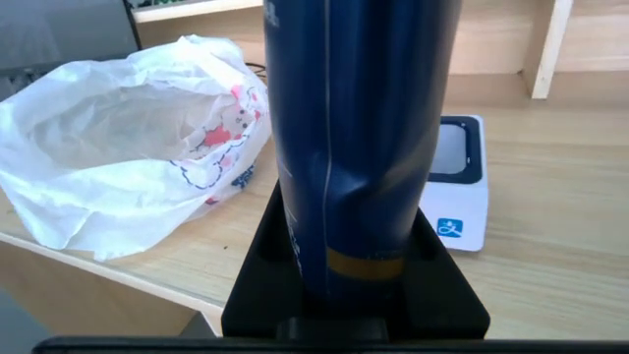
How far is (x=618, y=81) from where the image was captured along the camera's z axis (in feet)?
1.340

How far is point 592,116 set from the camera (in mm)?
364

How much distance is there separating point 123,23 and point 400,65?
712 millimetres

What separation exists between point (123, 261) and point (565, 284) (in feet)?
1.203

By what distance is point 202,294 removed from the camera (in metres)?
0.262

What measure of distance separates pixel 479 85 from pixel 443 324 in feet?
1.656

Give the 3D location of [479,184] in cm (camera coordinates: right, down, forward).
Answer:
(11.6, 0.4, 21.7)

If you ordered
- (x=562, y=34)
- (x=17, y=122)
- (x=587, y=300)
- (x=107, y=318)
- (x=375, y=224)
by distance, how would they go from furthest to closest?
(x=107, y=318)
(x=562, y=34)
(x=17, y=122)
(x=587, y=300)
(x=375, y=224)

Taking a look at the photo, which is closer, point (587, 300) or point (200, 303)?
point (587, 300)

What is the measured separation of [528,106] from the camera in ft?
1.334

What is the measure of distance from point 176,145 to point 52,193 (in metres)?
0.210

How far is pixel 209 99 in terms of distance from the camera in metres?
0.487

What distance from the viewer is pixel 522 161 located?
0.327 metres

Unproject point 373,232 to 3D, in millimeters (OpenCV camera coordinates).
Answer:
(12, 11, 62)

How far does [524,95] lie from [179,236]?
0.471 meters

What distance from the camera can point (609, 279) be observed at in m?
0.213

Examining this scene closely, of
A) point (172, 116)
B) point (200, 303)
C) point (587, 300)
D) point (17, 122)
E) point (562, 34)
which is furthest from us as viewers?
point (172, 116)

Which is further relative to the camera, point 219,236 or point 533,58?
point 533,58

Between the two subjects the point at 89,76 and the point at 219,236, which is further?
the point at 89,76

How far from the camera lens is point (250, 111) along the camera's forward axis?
442mm

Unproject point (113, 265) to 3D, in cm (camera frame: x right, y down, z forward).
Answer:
(-18.7, 8.3, 29.9)

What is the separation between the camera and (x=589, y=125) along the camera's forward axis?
35.2 centimetres

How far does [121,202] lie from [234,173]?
0.110m
